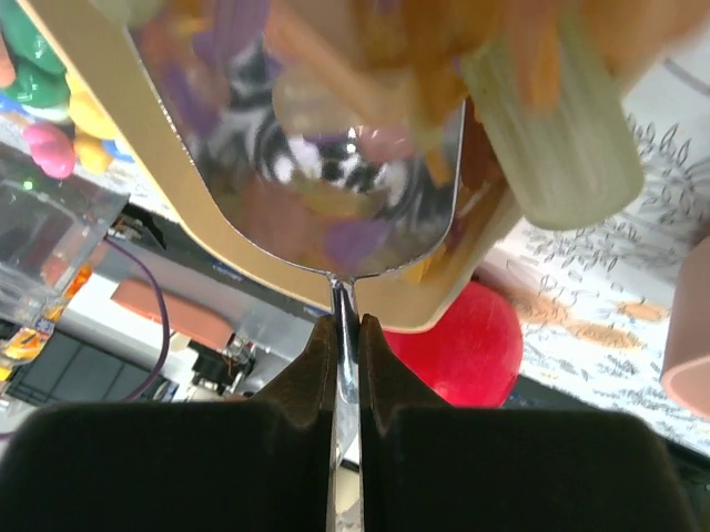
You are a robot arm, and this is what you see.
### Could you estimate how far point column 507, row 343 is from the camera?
Roughly 182 mm.

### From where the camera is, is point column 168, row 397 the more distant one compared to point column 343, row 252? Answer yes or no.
yes

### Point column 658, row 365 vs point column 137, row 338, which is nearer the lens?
Point column 658, row 365 is the nearer one.

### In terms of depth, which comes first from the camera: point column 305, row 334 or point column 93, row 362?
Point column 305, row 334 is closer to the camera.

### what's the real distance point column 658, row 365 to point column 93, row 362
~2365 mm

